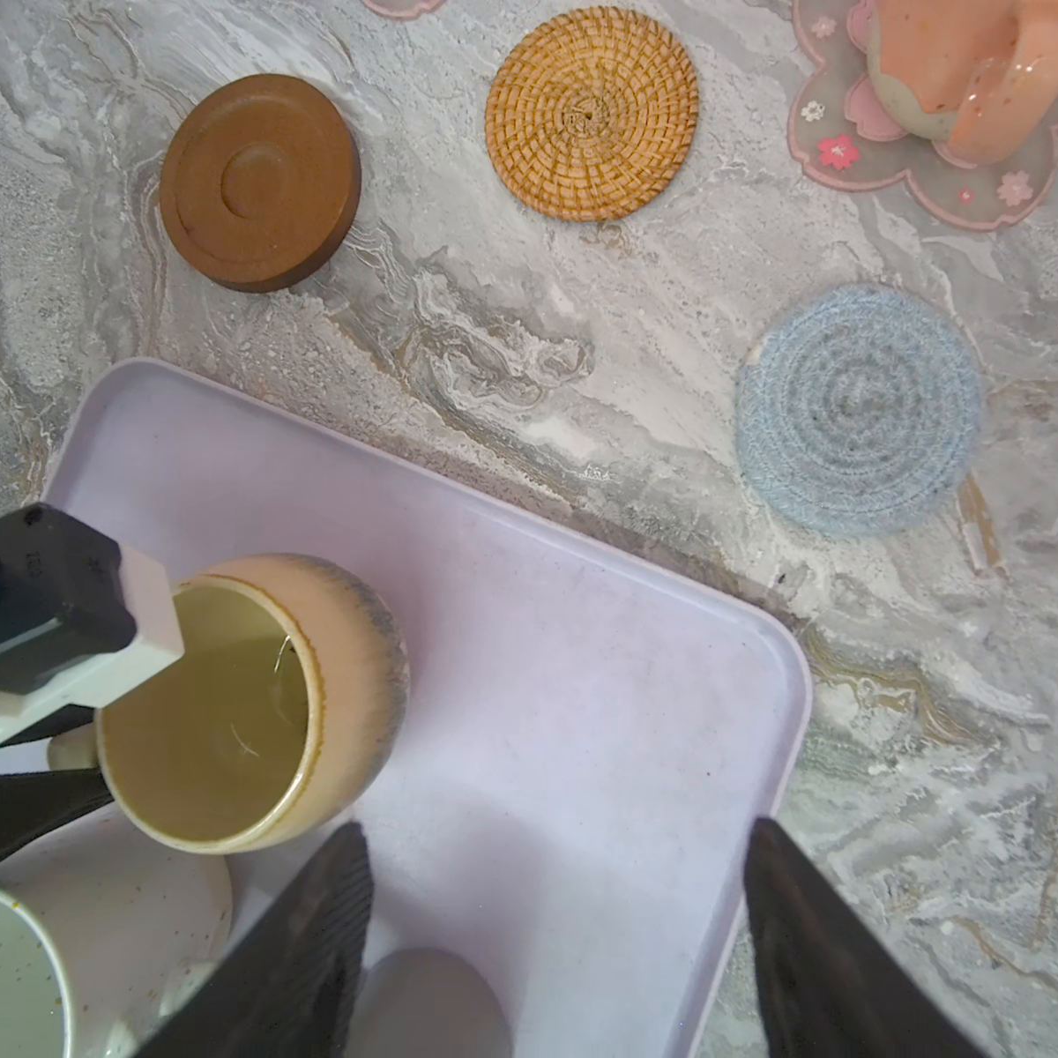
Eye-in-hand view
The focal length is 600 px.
If a person has spotted the rattan disc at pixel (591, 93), is looking rightward in the picture the right advice for finding the beige mug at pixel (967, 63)? -> yes
Which word wrongly describes where the rattan disc is relative to the beige mug, right or left? -> right
Swinging the camera left or right: which one points it more at the grey-blue coaster at pixel (861, 387)? -> right
